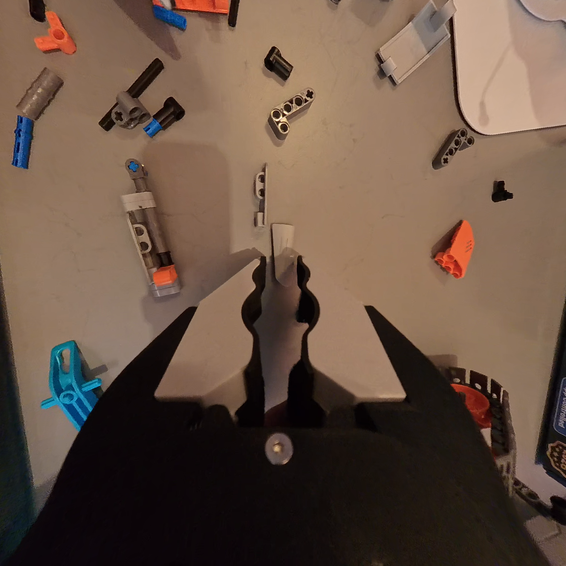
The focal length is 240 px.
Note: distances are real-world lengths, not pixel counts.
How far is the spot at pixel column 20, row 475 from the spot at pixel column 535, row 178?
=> Looks like 16.1 inches.
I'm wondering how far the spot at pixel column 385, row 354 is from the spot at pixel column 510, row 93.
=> Estimated: 9.4 inches.
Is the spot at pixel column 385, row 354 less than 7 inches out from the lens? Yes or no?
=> yes
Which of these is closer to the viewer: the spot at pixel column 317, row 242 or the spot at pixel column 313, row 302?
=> The spot at pixel column 313, row 302 is closer.
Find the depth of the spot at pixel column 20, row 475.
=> Maybe 5.2 inches.
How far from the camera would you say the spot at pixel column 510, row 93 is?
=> Its depth is about 7.1 inches.
